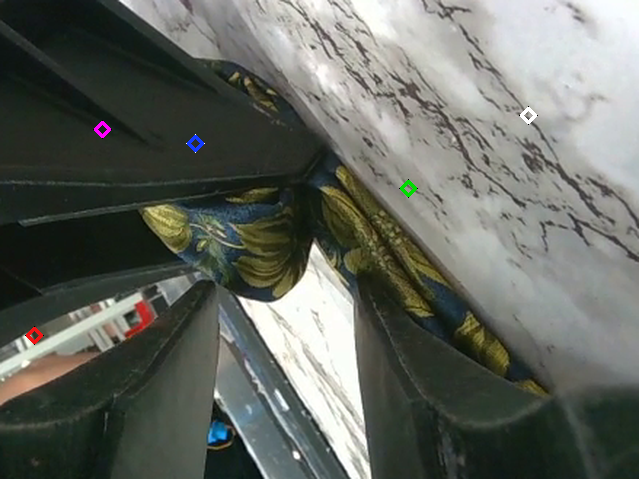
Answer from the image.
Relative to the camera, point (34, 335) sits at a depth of 219 cm.
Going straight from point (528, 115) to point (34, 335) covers 242 cm.
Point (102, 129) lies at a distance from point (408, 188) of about 7 cm.
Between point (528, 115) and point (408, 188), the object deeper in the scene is point (408, 188).
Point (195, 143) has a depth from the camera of 13 cm.
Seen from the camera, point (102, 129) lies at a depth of 13 cm.
